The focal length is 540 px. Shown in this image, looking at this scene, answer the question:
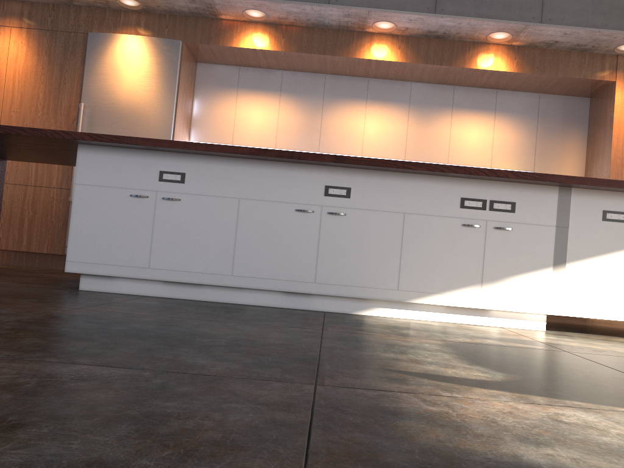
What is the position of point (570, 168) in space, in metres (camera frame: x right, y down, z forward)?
(2.64, -0.87, 6.07)

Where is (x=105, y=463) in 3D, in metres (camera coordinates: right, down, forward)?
(-0.31, 0.30, 0.73)

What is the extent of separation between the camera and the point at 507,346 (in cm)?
243

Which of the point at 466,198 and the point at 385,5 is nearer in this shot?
the point at 466,198

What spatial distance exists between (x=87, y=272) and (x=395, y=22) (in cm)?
371

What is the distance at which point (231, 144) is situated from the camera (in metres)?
6.05

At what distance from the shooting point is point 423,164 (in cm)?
326

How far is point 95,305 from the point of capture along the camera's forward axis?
2.61 metres

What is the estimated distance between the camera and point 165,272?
3347 mm

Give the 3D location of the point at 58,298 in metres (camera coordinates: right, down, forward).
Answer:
(-1.43, 0.27, 2.79)

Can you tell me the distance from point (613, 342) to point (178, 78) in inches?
182

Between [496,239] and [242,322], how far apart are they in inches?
68.7

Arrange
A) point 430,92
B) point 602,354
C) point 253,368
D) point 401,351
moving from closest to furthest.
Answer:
point 253,368 → point 401,351 → point 602,354 → point 430,92

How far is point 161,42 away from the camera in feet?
18.0

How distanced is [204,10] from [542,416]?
5302 mm

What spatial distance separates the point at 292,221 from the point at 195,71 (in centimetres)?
350

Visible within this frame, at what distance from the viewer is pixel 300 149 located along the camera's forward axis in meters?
6.05

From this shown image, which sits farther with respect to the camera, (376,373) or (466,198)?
(466,198)

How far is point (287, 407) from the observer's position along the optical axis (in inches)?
43.0

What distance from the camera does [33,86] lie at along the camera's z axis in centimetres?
550

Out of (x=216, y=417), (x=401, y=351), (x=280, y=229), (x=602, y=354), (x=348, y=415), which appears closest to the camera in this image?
(x=216, y=417)

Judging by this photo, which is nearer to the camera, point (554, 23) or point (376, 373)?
point (376, 373)

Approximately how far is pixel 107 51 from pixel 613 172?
529cm
